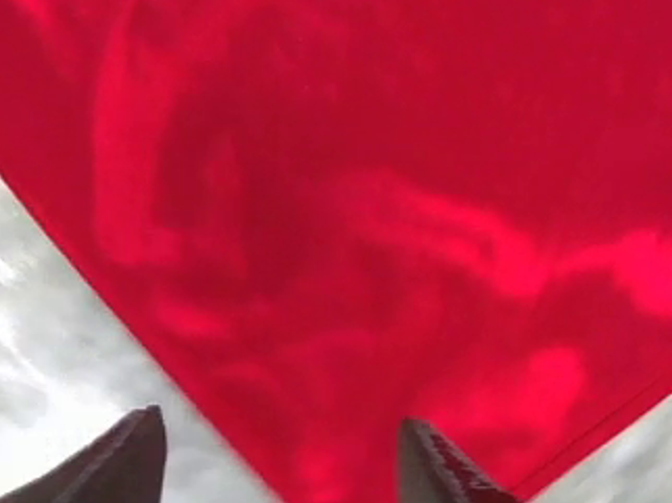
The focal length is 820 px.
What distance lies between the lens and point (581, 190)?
27.6 centimetres

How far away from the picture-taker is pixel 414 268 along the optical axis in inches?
10.51

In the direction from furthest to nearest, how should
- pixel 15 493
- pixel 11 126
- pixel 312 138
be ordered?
pixel 312 138, pixel 11 126, pixel 15 493

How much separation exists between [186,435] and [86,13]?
0.129 meters

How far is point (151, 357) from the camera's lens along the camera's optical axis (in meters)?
0.251

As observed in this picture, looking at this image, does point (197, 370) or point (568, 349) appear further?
point (568, 349)

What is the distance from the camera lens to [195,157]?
245 millimetres

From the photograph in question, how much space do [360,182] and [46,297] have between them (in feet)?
0.333

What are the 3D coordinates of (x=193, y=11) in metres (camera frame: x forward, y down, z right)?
(0.239, -0.068, -0.041)

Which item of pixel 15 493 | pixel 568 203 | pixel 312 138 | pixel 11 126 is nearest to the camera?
pixel 15 493

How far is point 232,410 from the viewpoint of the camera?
259mm

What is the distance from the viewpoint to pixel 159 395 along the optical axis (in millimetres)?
253

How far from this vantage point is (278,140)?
0.251m

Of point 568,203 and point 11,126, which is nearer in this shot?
point 11,126

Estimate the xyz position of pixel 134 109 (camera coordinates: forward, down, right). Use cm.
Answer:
(23.9, -4.1, -5.8)

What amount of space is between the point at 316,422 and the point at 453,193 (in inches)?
3.42

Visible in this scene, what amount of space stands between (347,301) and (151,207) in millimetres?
68

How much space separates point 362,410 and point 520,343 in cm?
5.9

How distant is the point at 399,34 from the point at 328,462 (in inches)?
5.45

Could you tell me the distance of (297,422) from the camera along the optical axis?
10.42 inches

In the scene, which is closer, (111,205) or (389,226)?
(111,205)

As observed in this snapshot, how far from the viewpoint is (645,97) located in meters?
0.276

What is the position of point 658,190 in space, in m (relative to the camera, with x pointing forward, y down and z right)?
(0.283, -0.020, 0.109)
